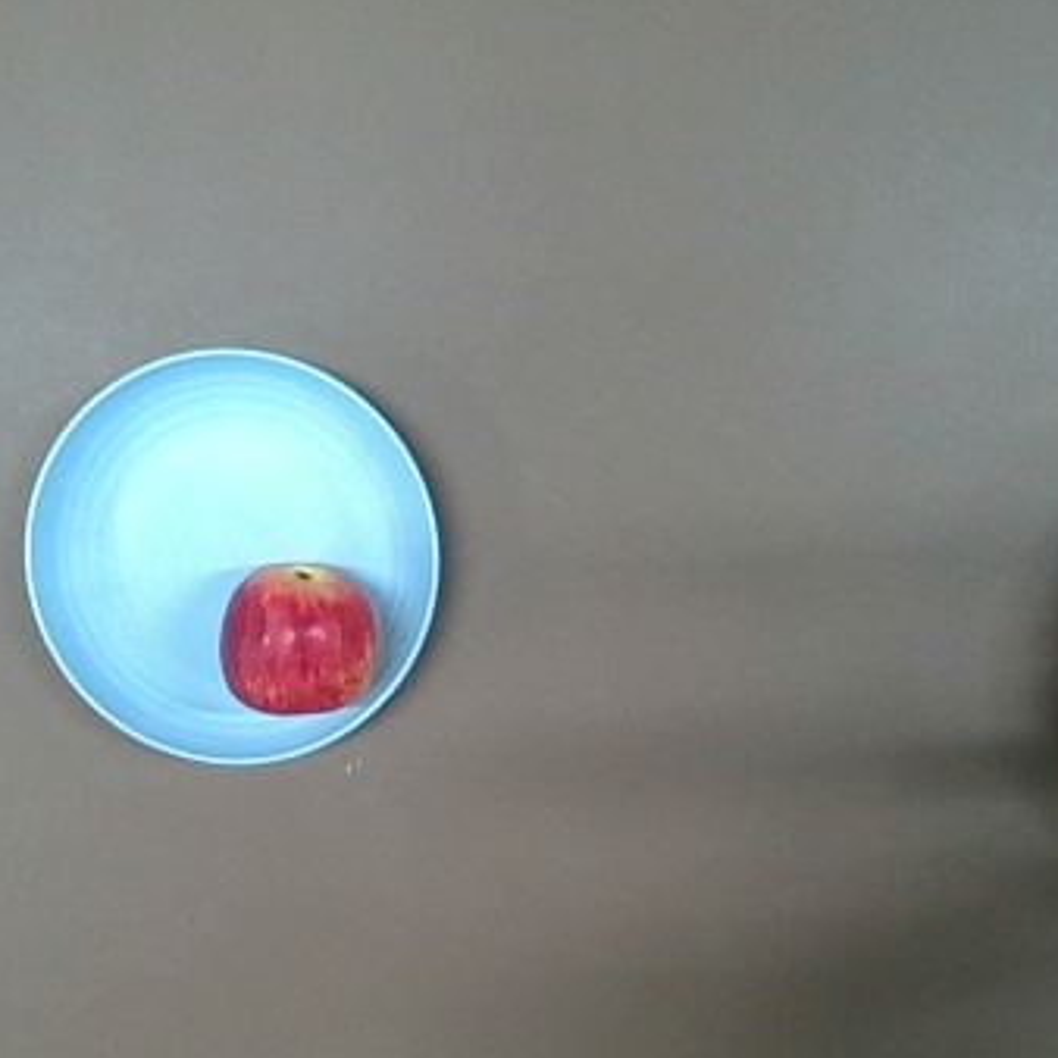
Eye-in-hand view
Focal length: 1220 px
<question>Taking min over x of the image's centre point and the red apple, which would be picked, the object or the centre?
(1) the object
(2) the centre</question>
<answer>1</answer>
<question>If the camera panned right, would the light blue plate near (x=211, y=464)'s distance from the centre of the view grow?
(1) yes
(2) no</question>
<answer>1</answer>
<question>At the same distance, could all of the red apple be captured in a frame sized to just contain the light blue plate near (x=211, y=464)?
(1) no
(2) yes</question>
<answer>2</answer>
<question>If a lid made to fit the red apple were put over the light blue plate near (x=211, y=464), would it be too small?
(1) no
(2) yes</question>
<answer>2</answer>
